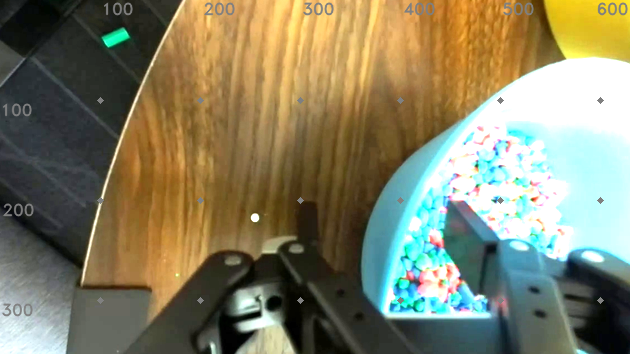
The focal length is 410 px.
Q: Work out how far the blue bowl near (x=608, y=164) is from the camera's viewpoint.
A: 196 mm
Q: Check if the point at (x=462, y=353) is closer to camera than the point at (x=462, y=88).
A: Yes
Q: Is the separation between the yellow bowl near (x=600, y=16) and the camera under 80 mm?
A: No
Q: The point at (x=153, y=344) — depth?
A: 84 mm
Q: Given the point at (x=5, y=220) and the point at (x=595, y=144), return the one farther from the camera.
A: The point at (x=5, y=220)
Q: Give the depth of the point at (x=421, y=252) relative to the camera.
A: 188 mm
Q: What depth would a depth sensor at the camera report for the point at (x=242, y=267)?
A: 111 mm
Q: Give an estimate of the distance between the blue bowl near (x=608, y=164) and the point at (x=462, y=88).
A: 77 mm
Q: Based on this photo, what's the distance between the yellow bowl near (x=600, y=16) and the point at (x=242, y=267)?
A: 180 mm
